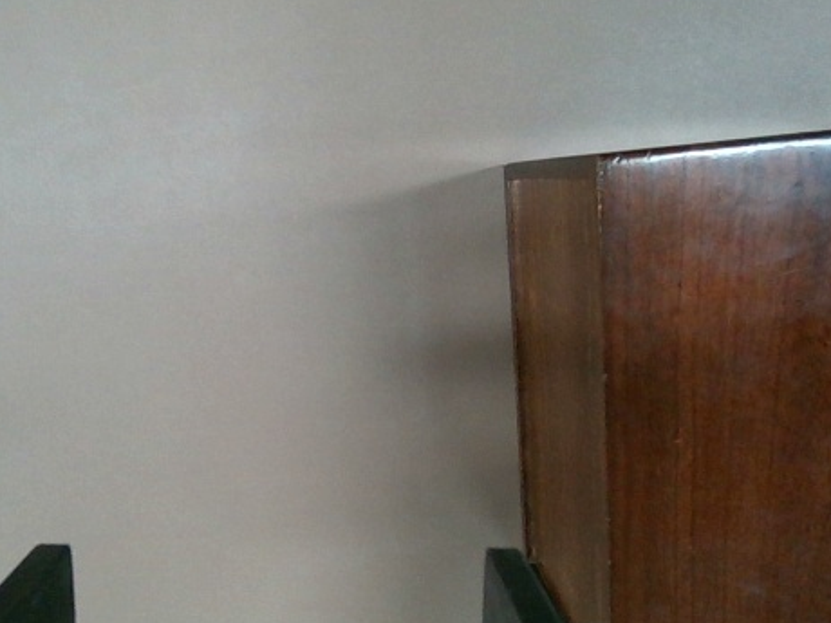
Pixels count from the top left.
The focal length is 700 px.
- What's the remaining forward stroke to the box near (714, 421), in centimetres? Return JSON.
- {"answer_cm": 20.1}
